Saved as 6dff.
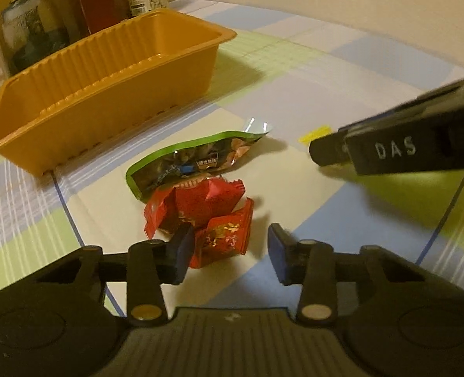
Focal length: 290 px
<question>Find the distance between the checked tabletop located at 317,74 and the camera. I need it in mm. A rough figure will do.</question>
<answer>299 mm</answer>
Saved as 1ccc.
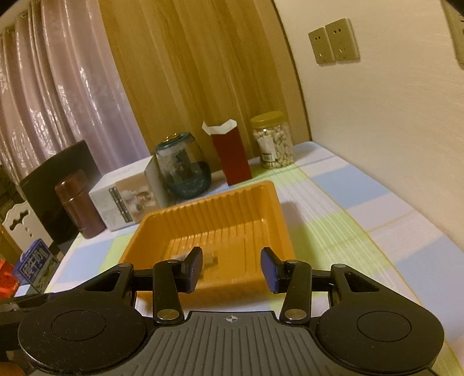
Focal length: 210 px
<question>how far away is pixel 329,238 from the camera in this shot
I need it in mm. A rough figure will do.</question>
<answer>311 mm</answer>
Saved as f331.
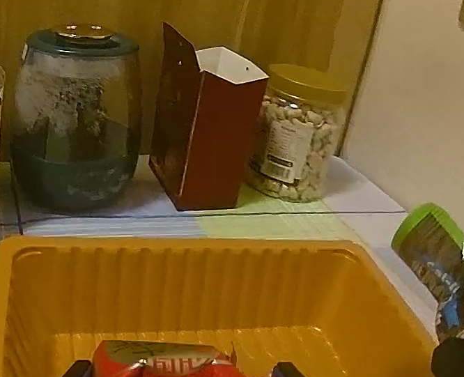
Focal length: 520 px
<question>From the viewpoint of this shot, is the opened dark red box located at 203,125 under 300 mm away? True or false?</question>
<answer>false</answer>
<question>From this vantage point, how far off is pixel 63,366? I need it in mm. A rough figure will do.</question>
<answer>311 mm</answer>
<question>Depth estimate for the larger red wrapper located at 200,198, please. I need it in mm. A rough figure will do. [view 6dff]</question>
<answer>169 mm</answer>
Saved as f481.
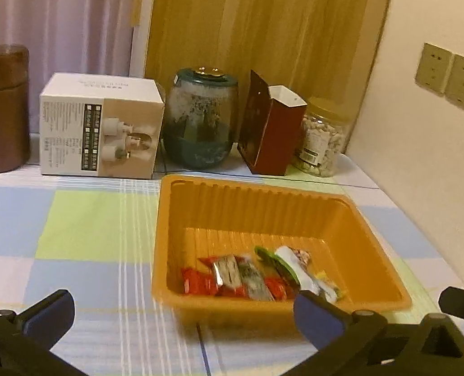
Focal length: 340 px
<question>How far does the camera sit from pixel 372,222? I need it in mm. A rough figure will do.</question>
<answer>561 mm</answer>
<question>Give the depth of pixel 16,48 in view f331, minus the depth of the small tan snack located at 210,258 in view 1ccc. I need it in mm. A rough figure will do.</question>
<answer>136 mm</answer>
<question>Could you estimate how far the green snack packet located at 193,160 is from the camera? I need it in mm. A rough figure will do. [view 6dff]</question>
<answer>200 mm</answer>
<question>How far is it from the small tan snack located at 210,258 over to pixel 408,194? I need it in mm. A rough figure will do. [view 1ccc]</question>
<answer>372 mm</answer>
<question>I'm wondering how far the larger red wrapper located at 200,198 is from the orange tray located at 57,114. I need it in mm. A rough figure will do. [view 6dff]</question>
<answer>141 mm</answer>
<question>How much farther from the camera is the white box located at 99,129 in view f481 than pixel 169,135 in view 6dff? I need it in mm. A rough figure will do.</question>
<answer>196 mm</answer>
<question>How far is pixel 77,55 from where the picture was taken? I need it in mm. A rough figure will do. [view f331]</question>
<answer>408 mm</answer>
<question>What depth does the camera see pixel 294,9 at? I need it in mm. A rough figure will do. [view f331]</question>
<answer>617 mm</answer>
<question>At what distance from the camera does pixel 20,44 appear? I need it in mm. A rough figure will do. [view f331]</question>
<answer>492 mm</answer>
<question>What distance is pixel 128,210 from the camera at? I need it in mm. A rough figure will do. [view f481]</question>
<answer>445 mm</answer>
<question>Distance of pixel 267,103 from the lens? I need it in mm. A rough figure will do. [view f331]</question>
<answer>572 mm</answer>
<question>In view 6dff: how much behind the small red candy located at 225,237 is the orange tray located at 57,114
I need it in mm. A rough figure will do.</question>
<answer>40 mm</answer>
